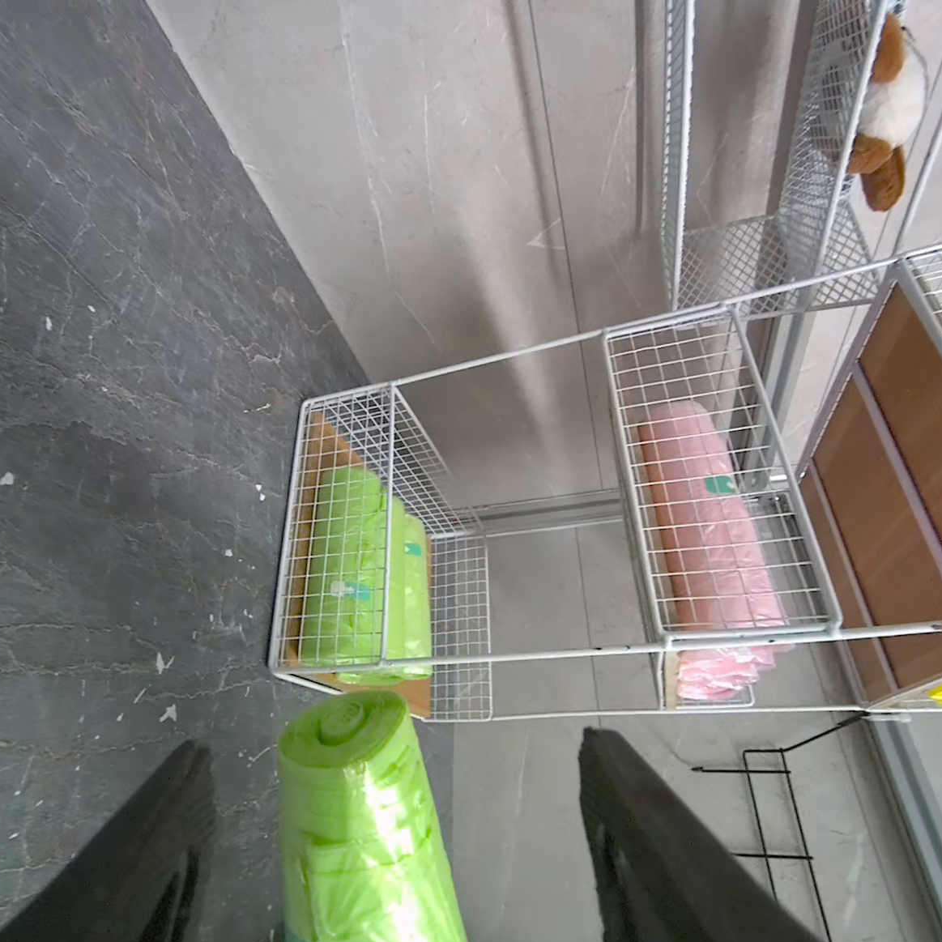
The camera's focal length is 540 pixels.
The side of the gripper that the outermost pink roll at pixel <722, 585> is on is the right.
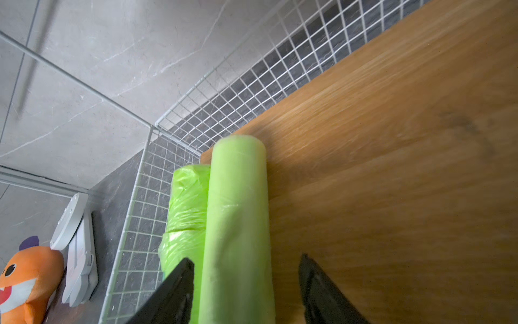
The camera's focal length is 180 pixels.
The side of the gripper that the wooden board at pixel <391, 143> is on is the right.
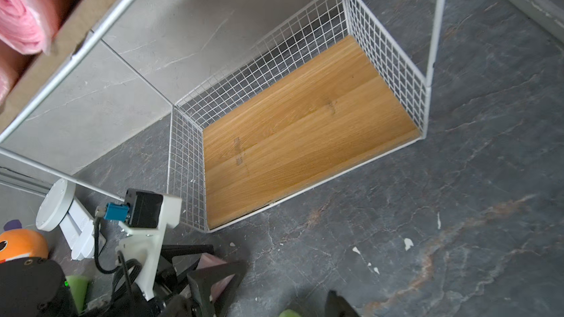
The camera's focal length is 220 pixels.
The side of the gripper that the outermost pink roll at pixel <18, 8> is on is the left.
